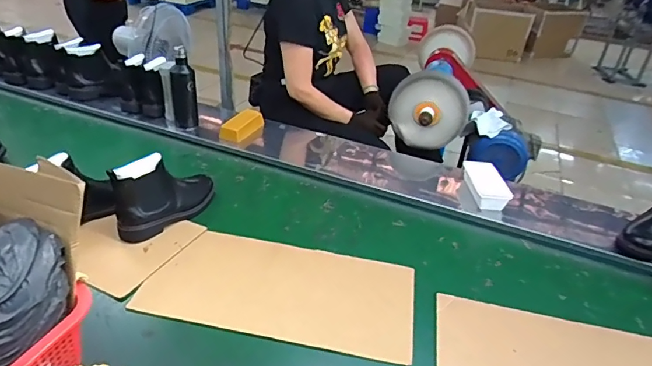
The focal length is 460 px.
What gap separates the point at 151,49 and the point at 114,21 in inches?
23.49

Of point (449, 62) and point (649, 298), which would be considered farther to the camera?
point (449, 62)

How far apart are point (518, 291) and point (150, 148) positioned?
3.774ft

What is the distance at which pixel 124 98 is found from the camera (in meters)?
1.491

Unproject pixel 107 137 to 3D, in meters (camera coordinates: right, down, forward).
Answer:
(-0.726, -0.152, 1.509)

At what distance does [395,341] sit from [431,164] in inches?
28.41

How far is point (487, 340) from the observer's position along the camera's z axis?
2.882 ft

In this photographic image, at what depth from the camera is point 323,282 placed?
0.958 metres

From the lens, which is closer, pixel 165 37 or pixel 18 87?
pixel 18 87

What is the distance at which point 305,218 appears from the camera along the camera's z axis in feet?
3.635

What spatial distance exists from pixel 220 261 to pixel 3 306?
0.466m

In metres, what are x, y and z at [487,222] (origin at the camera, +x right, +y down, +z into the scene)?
(0.412, 0.102, 1.163)

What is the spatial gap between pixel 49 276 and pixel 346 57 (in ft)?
4.499

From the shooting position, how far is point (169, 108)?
4.640 ft

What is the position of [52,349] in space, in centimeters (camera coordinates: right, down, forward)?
(-35.6, 21.7, 59.2)

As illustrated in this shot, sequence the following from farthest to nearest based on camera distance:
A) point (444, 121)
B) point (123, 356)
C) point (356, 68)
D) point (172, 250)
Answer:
point (356, 68), point (444, 121), point (172, 250), point (123, 356)

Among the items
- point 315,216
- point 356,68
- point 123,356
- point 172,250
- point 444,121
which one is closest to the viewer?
point 123,356

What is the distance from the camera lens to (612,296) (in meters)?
1.026

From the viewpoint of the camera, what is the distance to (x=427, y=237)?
3.573 feet

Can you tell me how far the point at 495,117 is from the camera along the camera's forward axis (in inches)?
72.89

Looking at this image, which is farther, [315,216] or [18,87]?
[18,87]

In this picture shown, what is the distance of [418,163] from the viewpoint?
4.847ft

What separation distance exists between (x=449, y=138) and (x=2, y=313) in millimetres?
1367
